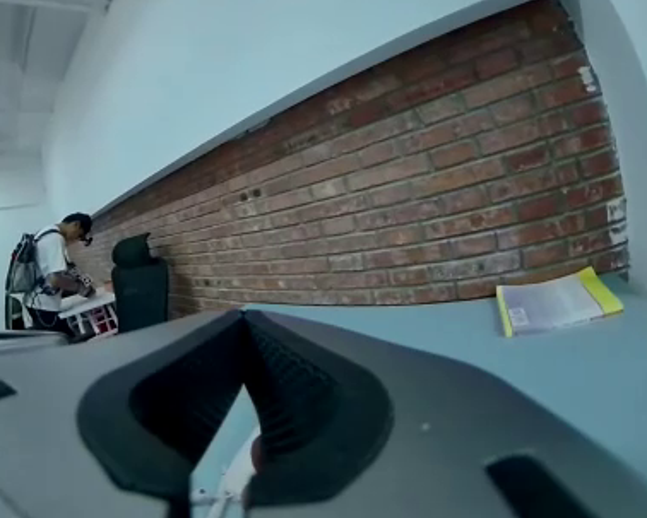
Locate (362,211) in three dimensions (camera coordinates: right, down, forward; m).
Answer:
(0.115, -0.137, 0.766)

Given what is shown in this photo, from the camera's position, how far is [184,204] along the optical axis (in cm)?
111.1

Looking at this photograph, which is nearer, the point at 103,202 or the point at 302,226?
the point at 302,226

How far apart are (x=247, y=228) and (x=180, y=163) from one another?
1.339 ft

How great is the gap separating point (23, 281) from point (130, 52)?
1575 millimetres

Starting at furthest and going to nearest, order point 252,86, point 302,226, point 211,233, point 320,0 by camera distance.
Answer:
point 211,233 → point 302,226 → point 252,86 → point 320,0

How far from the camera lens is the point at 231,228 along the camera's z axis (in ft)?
3.330

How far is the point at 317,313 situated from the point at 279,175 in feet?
1.585

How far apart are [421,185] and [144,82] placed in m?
1.244

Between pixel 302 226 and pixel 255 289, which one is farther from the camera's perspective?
pixel 255 289

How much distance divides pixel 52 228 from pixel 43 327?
0.681 meters

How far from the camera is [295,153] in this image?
78.6 centimetres

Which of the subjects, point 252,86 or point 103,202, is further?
point 103,202

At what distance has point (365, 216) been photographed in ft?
2.514

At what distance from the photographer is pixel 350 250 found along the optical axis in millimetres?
823

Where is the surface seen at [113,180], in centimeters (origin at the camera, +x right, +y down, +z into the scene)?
(-125.9, -42.3, 117.5)

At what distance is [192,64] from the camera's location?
2.198 ft

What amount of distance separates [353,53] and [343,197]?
40.2 cm

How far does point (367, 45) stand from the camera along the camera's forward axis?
471 millimetres

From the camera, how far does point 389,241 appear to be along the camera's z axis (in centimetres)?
76.3

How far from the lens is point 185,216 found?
1.134m

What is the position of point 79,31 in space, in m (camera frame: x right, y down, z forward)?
(-2.044, -1.898, 0.986)

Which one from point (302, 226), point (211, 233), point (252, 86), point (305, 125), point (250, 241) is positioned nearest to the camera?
point (252, 86)
